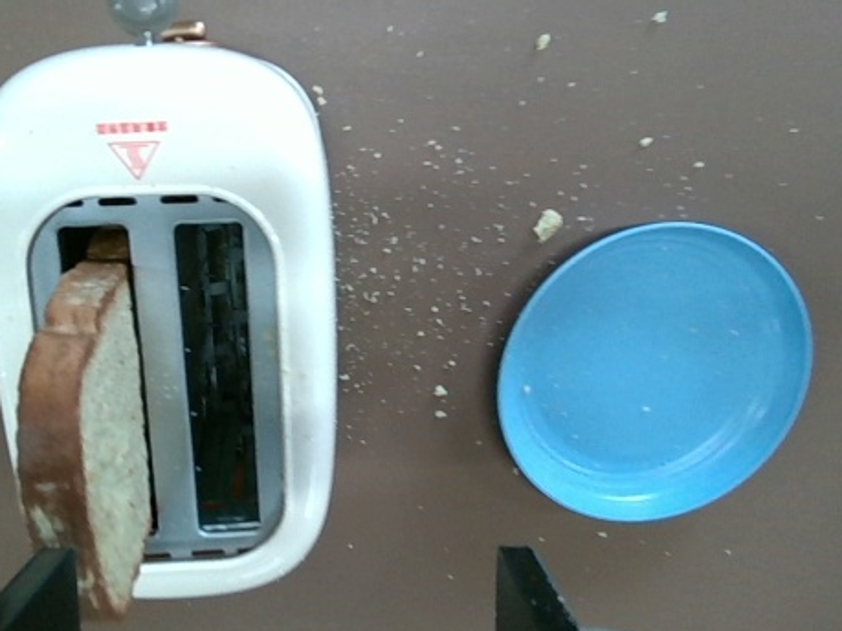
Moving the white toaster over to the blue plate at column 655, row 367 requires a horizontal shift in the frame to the right.
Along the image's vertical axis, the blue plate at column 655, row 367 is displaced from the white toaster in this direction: down.
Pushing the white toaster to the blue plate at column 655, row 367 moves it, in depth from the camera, farther
